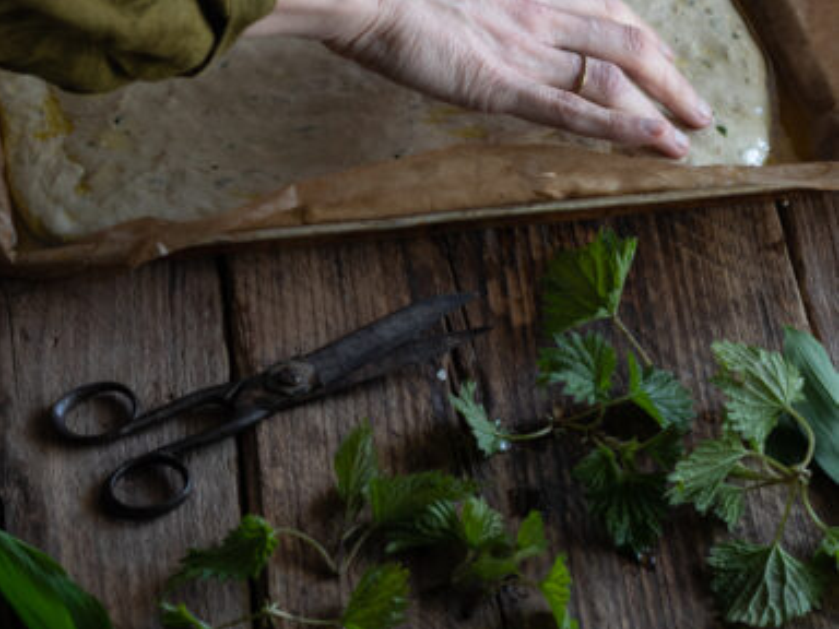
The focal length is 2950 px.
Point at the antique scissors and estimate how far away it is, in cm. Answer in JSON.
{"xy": [252, 398], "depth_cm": 112.4}
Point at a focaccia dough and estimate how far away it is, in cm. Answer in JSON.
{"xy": [363, 108], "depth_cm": 128.3}
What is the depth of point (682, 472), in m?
1.090
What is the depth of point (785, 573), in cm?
107.4
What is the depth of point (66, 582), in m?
1.056
